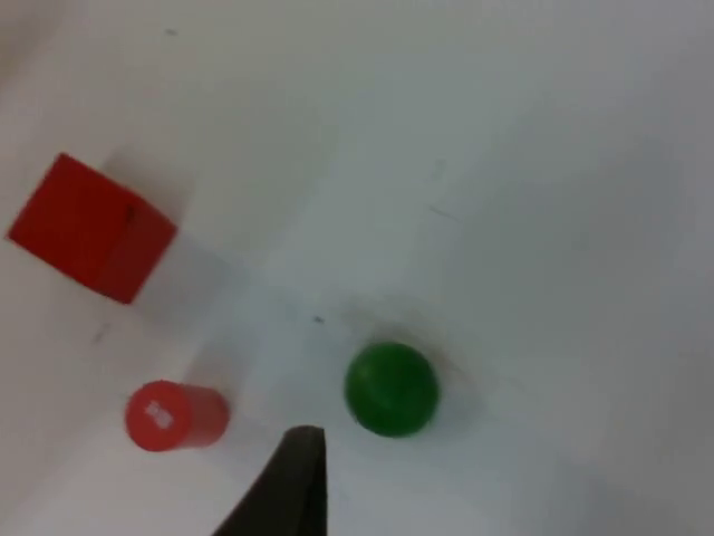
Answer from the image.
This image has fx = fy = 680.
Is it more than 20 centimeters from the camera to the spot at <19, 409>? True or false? true
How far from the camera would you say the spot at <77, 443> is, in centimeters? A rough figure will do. About 34 centimeters from the camera.
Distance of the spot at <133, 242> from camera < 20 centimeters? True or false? false
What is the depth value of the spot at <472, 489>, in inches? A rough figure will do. Roughly 13 inches from the viewpoint.
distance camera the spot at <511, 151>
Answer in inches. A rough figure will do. 14 inches, roughly.
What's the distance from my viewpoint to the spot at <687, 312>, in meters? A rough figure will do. The camera is 0.34 meters from the spot at <687, 312>.
